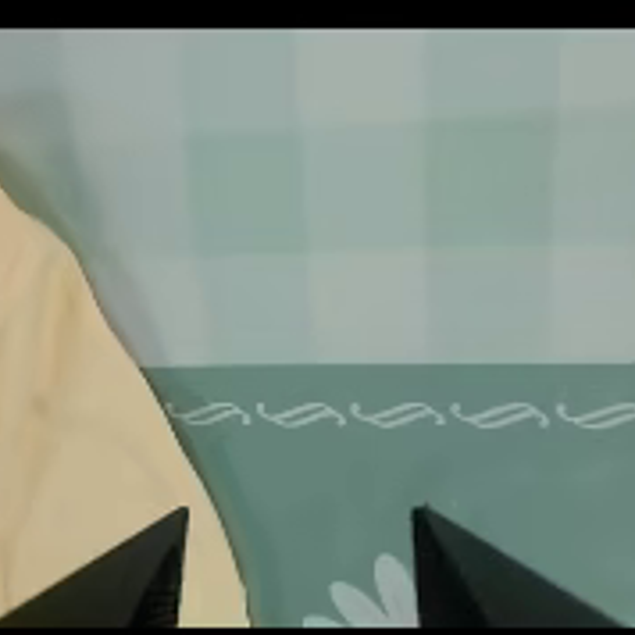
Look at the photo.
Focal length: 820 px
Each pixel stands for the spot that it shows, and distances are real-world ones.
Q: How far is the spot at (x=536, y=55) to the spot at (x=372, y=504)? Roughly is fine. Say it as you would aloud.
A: One hundred sixty-two millimetres.
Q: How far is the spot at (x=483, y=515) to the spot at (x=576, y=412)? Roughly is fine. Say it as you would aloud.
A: Fifty-one millimetres.
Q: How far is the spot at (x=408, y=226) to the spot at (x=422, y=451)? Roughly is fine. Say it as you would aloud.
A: Eighty-one millimetres.
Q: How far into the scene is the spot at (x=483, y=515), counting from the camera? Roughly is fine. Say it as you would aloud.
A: Two hundred ninety-five millimetres.
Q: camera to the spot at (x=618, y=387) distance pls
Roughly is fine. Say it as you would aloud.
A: Two hundred seventy-four millimetres.
